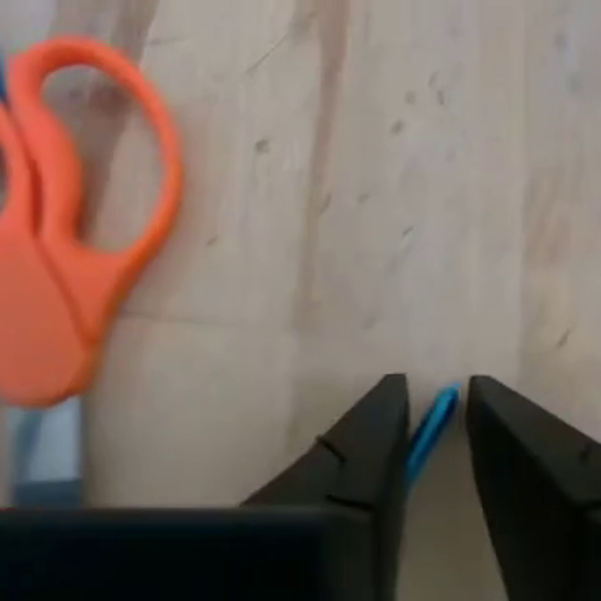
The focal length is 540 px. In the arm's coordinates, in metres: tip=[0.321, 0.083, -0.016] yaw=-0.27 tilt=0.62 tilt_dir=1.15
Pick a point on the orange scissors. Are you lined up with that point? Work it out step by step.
Orange scissors: at (44, 284)
Going straight down, the gripper lands at: (435, 394)
Offset right in the picture ≈ -0.072 m
Offset up in the picture ≈ 0.017 m
Picture right, in the arm's axes = (cos(yaw), sin(yaw)) = (cos(-0.27), sin(-0.27)) = (0.964, -0.267)
Picture up, in the arm's axes = (-sin(yaw), cos(yaw)) = (0.267, 0.964)
Move = offset right × picture right + offset up × picture up = -0.072 × (0.964, -0.267) + 0.017 × (0.267, 0.964) = (-0.065, 0.036) m
Target = tip + move = (0.321, 0.083) + (-0.065, 0.036) = (0.256, 0.119) m
Length of the move = √((-0.065)² + 0.036²) = 0.074 m
Lined up (within 0.02 m)? 0.074 ≥ 0.02, so no
